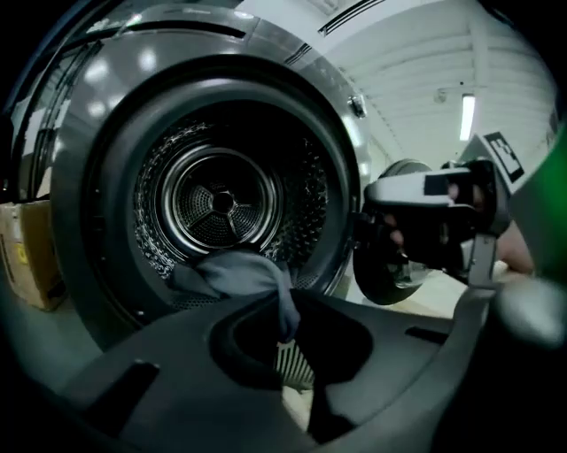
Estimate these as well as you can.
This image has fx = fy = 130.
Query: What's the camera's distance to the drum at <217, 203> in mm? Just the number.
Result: 553
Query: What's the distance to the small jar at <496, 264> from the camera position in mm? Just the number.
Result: Not in this picture
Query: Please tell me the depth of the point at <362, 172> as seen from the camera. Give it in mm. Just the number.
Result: 285
